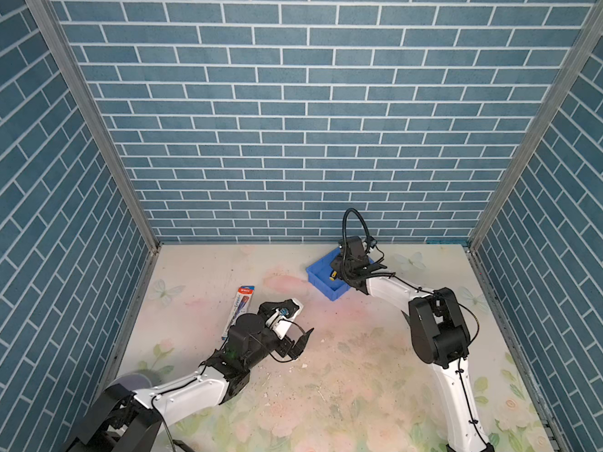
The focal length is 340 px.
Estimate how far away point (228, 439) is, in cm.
81.5
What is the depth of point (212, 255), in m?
1.201
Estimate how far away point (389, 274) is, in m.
0.779
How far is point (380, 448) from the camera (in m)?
0.806
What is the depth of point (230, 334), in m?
0.646
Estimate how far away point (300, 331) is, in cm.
67.7
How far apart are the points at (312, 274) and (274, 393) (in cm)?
38.5
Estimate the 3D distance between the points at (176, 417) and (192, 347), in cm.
46.9
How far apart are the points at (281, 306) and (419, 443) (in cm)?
47.1
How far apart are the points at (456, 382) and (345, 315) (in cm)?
43.8
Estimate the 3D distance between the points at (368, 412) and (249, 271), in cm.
58.4
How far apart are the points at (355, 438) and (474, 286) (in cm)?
65.4
